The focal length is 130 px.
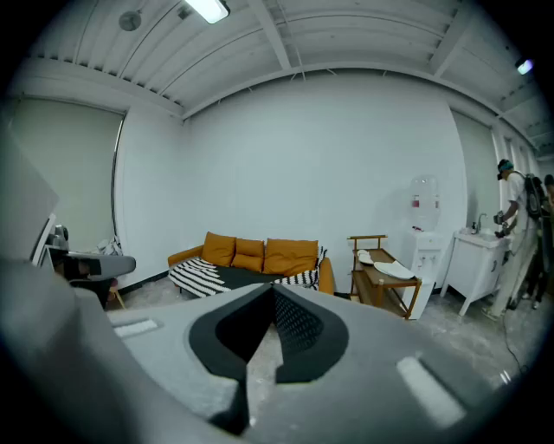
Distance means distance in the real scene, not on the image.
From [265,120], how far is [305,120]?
48.6 cm

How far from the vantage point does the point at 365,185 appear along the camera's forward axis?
43.21 inches

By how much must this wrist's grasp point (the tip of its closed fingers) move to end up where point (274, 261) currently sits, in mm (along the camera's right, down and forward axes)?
(2, 361, 1146)

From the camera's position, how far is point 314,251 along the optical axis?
1.176 m

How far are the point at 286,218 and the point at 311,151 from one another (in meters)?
0.747

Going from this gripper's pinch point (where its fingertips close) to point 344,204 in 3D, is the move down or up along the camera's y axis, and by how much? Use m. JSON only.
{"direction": "up", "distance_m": 0.200}

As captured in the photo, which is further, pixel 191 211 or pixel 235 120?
pixel 191 211

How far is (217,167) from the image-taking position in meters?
1.626

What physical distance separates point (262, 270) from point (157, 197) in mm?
1809

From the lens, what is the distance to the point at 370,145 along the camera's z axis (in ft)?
3.369

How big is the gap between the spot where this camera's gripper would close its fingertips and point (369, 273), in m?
0.849

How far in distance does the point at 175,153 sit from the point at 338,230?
2.585 metres

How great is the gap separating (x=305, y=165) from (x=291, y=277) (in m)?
1.086

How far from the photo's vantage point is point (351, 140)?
3.569ft

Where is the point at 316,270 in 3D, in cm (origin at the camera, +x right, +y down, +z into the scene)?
(37.4, 46.3, 112.2)

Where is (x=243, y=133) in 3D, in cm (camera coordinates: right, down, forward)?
(-39.9, -108.6, 145.5)

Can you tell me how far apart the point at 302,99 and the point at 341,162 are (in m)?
0.887

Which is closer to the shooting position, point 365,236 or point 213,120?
point 365,236

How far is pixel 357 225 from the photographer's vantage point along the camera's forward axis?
1.160 metres

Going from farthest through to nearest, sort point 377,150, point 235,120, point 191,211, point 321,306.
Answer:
point 191,211 > point 235,120 > point 377,150 > point 321,306

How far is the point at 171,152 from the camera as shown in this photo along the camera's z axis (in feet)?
5.353

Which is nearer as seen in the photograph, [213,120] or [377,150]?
[377,150]

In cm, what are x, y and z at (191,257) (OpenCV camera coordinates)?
(-105.2, 48.6, 145.2)

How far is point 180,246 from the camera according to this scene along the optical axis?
6.262ft

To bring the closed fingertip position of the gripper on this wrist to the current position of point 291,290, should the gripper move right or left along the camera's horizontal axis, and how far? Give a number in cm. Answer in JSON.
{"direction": "right", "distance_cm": 1.9}

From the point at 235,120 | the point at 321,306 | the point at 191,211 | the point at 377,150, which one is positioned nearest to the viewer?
the point at 321,306

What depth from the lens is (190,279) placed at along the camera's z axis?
1.111m
